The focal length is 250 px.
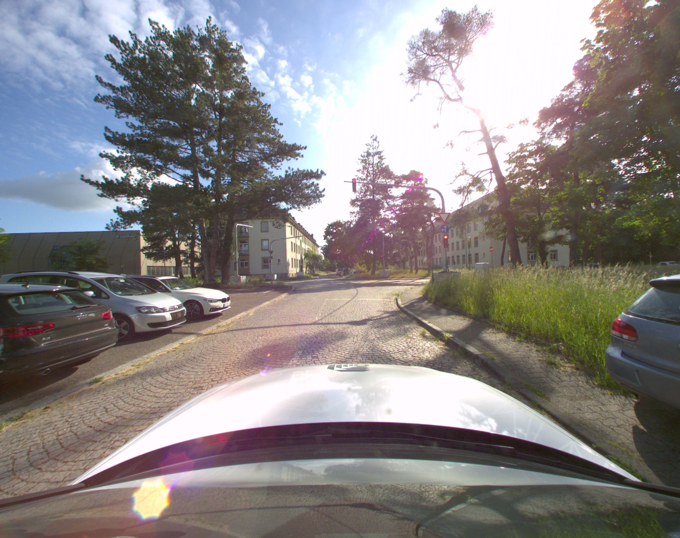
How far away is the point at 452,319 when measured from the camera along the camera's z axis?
700 centimetres

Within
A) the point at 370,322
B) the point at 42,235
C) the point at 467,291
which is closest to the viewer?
the point at 370,322

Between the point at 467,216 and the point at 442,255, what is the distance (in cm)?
5840

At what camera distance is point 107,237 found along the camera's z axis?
49.2m

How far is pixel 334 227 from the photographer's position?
58925 mm

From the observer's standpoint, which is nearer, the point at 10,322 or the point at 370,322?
the point at 10,322

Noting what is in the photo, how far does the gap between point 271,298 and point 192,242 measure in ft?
110

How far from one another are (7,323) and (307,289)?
55.6 feet

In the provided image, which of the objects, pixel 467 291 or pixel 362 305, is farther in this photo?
pixel 362 305

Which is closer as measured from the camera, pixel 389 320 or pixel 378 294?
pixel 389 320

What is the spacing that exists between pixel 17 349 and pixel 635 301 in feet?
23.4

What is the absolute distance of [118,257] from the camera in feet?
162

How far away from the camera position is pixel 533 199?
931 inches

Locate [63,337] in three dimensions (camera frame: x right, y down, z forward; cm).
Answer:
(-405, 100, 366)

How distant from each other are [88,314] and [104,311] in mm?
224

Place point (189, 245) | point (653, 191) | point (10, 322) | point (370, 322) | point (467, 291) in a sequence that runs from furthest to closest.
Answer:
point (189, 245), point (653, 191), point (467, 291), point (370, 322), point (10, 322)

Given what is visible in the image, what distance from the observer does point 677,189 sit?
53.4 feet

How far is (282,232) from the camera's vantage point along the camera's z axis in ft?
162

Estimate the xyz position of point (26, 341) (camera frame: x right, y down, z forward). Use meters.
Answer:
(-4.13, 0.95, 3.31)

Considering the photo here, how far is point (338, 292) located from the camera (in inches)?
667

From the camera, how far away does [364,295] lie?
14416 millimetres

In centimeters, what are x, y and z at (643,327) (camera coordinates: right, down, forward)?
(275, 55, 234)

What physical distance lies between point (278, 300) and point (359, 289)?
6400 mm
